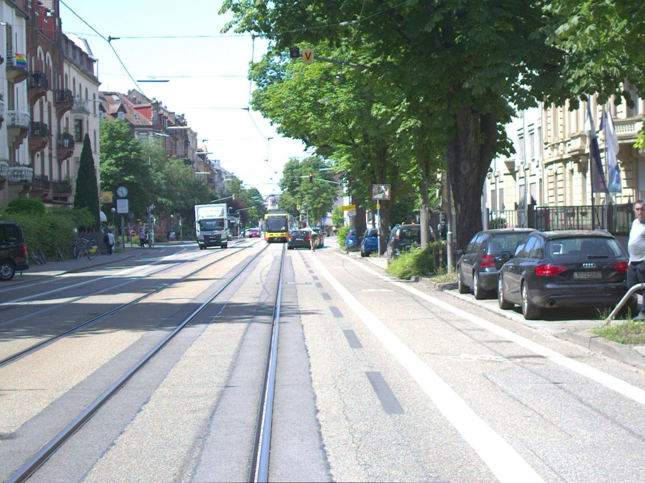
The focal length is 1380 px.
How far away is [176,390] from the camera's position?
505 inches

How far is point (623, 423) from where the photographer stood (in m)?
10.6

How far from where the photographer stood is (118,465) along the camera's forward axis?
8795 mm

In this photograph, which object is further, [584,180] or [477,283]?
[584,180]

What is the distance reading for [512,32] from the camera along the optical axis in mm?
31826

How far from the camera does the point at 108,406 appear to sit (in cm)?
1178

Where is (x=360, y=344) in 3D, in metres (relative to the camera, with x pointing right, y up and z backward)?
(0.48, -1.28, -17.29)

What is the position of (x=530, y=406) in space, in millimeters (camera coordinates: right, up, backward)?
(1726, -1362, -11514)

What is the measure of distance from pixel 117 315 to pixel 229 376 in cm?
1059

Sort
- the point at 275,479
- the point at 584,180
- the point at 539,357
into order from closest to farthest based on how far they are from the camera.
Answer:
the point at 275,479
the point at 539,357
the point at 584,180

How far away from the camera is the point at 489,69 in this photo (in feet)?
115

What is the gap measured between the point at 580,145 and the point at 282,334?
5487 cm

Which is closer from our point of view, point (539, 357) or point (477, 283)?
point (539, 357)

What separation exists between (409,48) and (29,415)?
92.5 ft

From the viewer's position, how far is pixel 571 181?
73.3 m

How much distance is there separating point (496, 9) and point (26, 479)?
915 inches

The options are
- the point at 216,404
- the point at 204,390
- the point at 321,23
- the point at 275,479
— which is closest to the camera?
the point at 275,479

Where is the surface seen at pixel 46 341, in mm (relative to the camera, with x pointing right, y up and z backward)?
(-3672, -1332, -18346)

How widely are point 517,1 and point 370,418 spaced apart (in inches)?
910

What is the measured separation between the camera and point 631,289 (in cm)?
2150

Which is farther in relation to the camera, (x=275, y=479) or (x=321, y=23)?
(x=321, y=23)

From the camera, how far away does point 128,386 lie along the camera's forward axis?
13.2 m

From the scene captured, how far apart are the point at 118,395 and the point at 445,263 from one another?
29620mm
